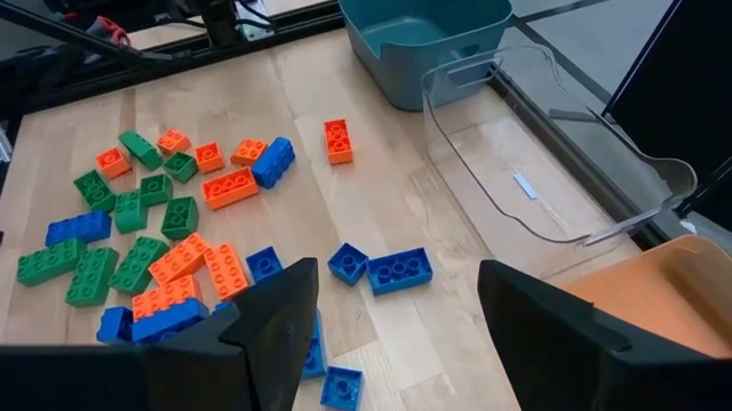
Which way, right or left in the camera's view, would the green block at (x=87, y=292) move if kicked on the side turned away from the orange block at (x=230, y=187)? right
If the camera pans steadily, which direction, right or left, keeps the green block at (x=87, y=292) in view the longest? left
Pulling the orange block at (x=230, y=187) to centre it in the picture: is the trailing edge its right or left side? left
